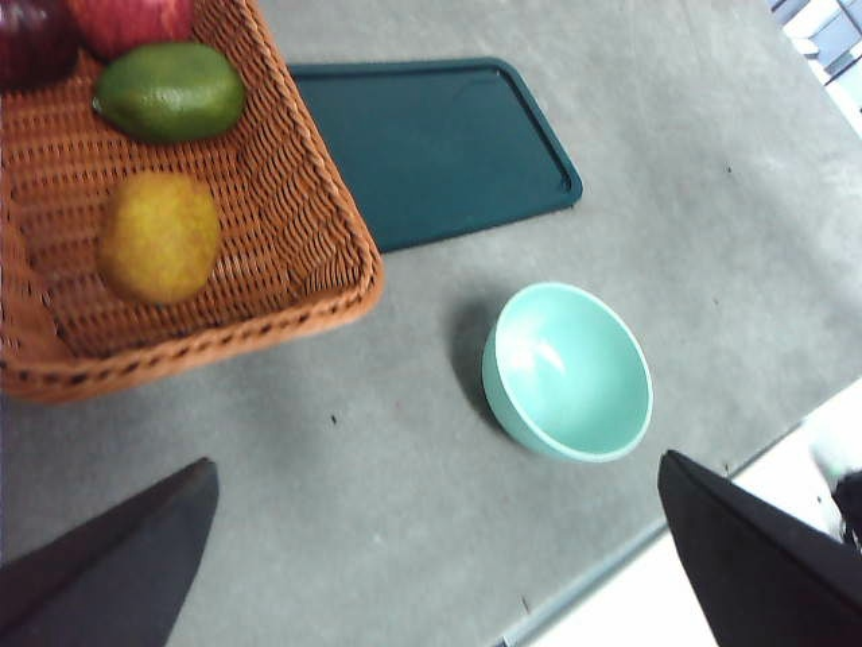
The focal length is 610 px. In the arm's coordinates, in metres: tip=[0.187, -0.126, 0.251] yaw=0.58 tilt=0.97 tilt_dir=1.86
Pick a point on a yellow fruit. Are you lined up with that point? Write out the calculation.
Yellow fruit: at (159, 239)
Spot straight below the gripper: (264, 613)
Offset right in the image ≈ -0.085 m
Offset up in the image ≈ 0.160 m
Image right, in the arm's axes = (cos(yaw), sin(yaw)) = (cos(0.58), sin(0.58)) = (0.836, 0.548)
Image up, in the arm's axes = (-sin(yaw), cos(yaw)) = (-0.548, 0.836)
Move = offset right × image right + offset up × image up = -0.085 × (0.836, 0.548) + 0.160 × (-0.548, 0.836) = (-0.159, 0.087) m
Target = tip + move = (0.187, -0.126) + (-0.159, 0.087) = (0.028, -0.039) m
Length of the move = √((-0.159)² + 0.087²) = 0.181 m
Lined up (within 0.02 m)? 0.181 ≥ 0.02, so no
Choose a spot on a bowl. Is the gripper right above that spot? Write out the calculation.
Bowl: at (567, 383)
Spot straight below the gripper: (264, 613)
Offset right in the image ≈ 0.192 m
Offset up in the image ≈ 0.159 m
Image right, in the arm's axes = (cos(yaw), sin(yaw)) = (cos(0.58), sin(0.58)) = (0.836, 0.548)
Image up, in the arm's axes = (-sin(yaw), cos(yaw)) = (-0.548, 0.836)
Move = offset right × image right + offset up × image up = 0.192 × (0.836, 0.548) + 0.159 × (-0.548, 0.836) = (0.073, 0.238) m
Target = tip + move = (0.187, -0.126) + (0.073, 0.238) = (0.260, 0.112) m
Length of the move = √(0.073² + 0.238²) = 0.249 m
Lined up (within 0.02 m)? 0.249 ≥ 0.02, so no
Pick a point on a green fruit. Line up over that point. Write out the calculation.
Green fruit: at (166, 93)
Spot straight below the gripper: (264, 613)
Offset right in the image ≈ -0.102 m
Offset up in the image ≈ 0.253 m
Image right, in the arm's axes = (cos(yaw), sin(yaw)) = (cos(0.58), sin(0.58)) = (0.836, 0.548)
Image up, in the arm's axes = (-sin(yaw), cos(yaw)) = (-0.548, 0.836)
Move = offset right × image right + offset up × image up = -0.102 × (0.836, 0.548) + 0.253 × (-0.548, 0.836) = (-0.224, 0.156) m
Target = tip + move = (0.187, -0.126) + (-0.224, 0.156) = (-0.037, 0.030) m
Length of the move = √((-0.224)² + 0.156²) = 0.273 m
Lined up before moving (within 0.02 m)? 0.273 ≥ 0.02, so no
